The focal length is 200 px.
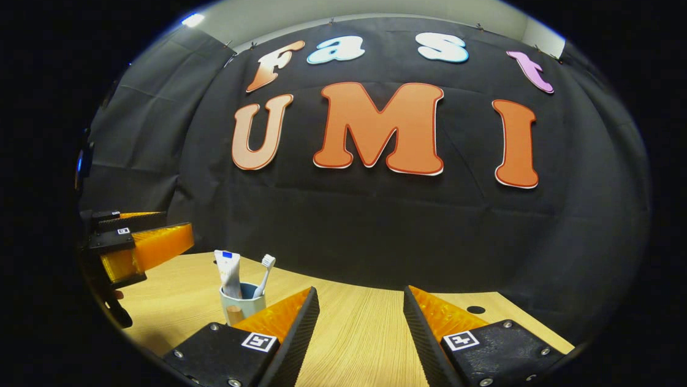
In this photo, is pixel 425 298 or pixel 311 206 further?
pixel 311 206

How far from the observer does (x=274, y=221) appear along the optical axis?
0.597 metres

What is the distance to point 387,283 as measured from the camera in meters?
0.505

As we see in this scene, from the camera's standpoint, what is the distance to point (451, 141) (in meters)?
0.421

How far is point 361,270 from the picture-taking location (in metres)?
0.522

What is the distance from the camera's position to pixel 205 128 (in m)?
0.664

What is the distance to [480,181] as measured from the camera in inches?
15.94

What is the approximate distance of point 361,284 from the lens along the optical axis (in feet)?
1.730

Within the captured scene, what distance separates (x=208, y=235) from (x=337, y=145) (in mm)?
740

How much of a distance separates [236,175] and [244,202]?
118 mm

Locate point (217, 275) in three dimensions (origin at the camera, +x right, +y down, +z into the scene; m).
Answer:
(-0.442, 0.304, 0.519)

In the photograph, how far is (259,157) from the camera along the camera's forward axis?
0.600 meters

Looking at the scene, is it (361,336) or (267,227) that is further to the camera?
(267,227)

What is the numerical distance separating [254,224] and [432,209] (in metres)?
0.563

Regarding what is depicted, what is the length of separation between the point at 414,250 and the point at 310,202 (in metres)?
0.324

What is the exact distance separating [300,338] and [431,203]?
0.447m

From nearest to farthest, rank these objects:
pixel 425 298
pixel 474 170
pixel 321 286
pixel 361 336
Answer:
pixel 425 298 → pixel 361 336 → pixel 474 170 → pixel 321 286

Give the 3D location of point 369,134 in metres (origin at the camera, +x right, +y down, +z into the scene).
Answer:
(0.064, -0.174, 0.482)

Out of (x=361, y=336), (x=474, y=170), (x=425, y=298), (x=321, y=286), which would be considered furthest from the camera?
(x=321, y=286)

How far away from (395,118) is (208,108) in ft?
2.560

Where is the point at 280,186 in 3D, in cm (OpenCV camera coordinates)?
(-19.4, -2.7, 58.0)

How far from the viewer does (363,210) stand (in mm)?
506

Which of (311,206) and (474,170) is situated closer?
(474,170)
